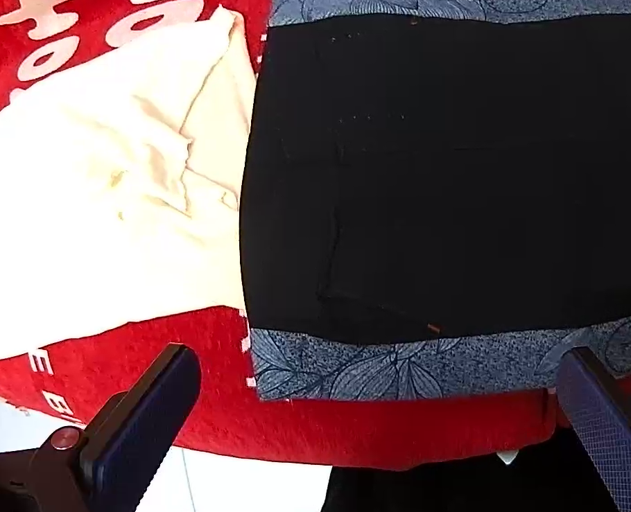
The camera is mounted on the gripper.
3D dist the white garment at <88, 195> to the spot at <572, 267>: 412 millimeters
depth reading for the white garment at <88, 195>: 361 millimeters
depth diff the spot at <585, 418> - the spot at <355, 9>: -248 millimeters
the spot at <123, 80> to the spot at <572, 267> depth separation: 110 millimeters
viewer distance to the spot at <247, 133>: 340 millimeters
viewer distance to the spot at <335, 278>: 289 millimeters
